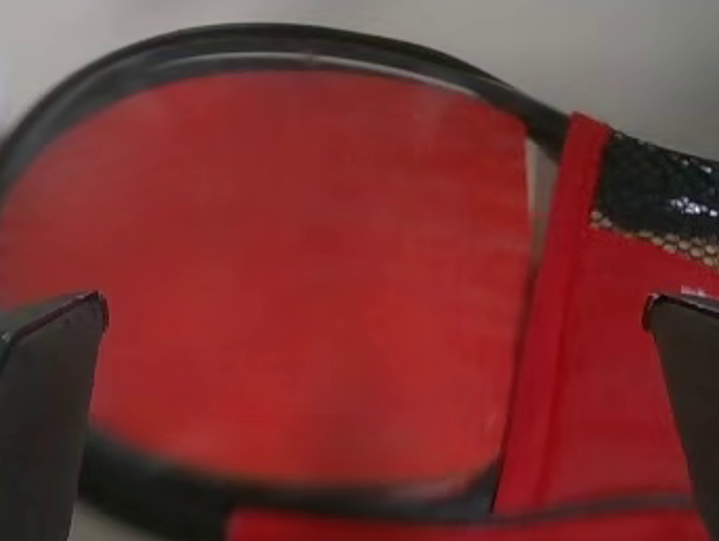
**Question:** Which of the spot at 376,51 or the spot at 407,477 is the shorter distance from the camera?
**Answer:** the spot at 407,477

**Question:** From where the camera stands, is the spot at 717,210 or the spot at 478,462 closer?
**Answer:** the spot at 478,462

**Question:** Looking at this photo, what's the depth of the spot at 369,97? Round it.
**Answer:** 10in

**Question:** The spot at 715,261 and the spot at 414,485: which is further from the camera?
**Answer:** the spot at 715,261

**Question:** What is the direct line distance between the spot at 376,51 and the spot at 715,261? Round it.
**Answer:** 5in

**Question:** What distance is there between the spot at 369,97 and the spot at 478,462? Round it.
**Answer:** 5in

